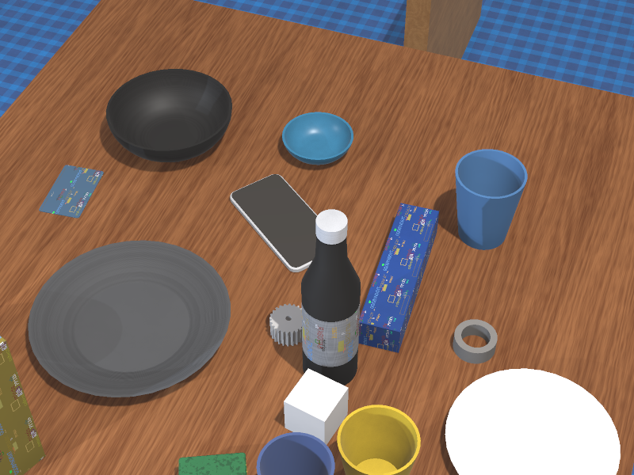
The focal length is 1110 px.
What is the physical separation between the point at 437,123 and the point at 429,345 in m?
0.377

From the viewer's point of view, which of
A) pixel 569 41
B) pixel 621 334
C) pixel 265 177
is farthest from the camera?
pixel 569 41

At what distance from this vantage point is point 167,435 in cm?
115.3

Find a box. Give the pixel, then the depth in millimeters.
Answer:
[398, 278], 1249 millimeters

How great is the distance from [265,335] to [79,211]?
0.306 m

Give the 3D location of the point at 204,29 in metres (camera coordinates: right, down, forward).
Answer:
(-0.165, -0.307, 1.631)

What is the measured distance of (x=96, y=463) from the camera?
3.708 ft

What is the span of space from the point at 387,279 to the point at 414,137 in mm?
289

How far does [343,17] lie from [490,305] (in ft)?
5.775

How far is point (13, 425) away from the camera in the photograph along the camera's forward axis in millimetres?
1066

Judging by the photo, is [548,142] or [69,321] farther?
[548,142]

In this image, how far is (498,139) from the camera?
146.5 cm

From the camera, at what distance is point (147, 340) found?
4.044 ft

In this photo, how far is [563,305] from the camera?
1271 mm

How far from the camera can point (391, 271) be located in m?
1.256

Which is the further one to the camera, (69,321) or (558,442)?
(69,321)

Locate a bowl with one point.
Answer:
(318,138)

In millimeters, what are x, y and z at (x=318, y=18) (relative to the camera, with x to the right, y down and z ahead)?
(5, -574, 2898)

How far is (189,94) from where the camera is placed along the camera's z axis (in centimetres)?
149.3
